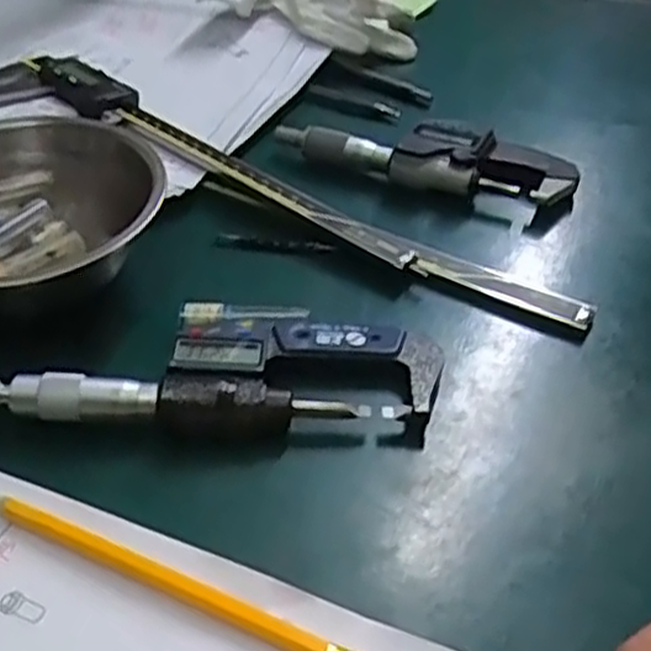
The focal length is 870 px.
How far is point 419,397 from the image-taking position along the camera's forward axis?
33.7 centimetres

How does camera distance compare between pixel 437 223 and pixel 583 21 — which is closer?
pixel 437 223

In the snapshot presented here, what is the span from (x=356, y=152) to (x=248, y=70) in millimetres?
101

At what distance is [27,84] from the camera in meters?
0.48

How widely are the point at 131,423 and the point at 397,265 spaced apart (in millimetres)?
142

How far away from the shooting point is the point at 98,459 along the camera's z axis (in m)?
0.32

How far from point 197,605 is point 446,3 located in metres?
0.45

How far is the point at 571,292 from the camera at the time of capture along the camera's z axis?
402mm

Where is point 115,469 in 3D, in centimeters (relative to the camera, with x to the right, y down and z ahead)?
(-7.8, 5.3, 31.8)

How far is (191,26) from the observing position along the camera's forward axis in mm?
554

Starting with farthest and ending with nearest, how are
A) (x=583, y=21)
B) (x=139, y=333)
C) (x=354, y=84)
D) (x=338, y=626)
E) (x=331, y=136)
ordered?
1. (x=583, y=21)
2. (x=354, y=84)
3. (x=331, y=136)
4. (x=139, y=333)
5. (x=338, y=626)

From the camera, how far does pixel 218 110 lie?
1.610 ft

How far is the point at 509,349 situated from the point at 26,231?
22.7 centimetres

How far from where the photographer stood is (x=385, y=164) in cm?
45.2

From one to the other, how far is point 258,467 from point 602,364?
0.15 meters

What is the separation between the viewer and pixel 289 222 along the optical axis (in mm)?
420

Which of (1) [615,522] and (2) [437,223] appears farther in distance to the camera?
(2) [437,223]

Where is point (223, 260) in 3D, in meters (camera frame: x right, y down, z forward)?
(-0.050, -0.032, 0.420)

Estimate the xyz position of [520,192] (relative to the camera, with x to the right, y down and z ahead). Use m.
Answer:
(0.099, -0.067, 0.443)

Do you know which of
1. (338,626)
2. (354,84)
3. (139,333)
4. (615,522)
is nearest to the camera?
(338,626)

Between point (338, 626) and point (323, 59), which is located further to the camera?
point (323, 59)

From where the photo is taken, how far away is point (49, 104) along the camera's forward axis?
47.4 cm

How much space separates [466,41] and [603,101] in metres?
0.09
